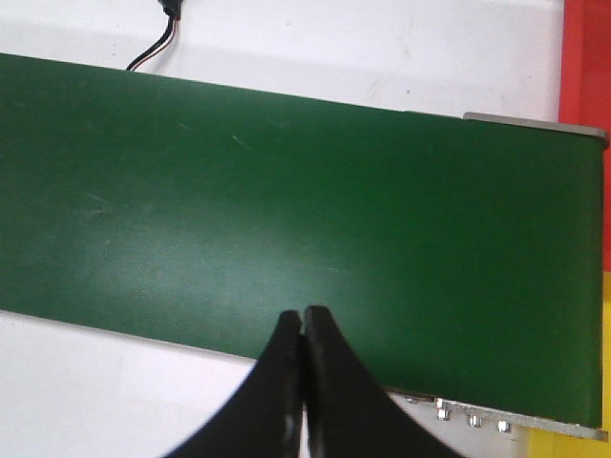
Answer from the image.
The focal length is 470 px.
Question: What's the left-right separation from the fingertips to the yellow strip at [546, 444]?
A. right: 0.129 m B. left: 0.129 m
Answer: A

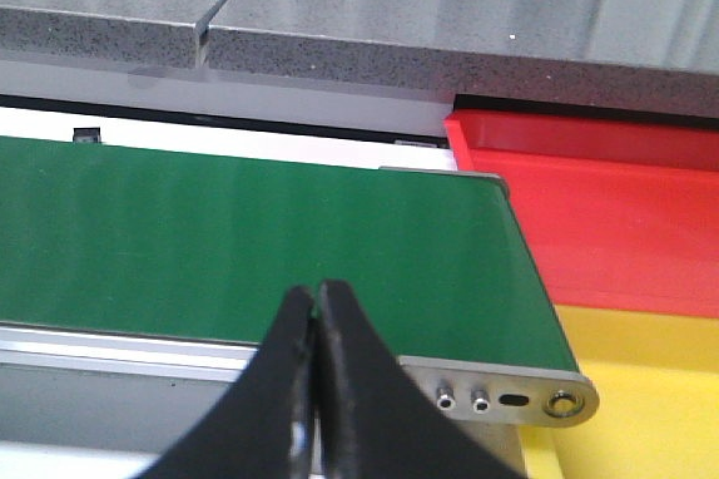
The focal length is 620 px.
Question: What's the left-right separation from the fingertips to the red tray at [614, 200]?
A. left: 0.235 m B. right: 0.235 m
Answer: B

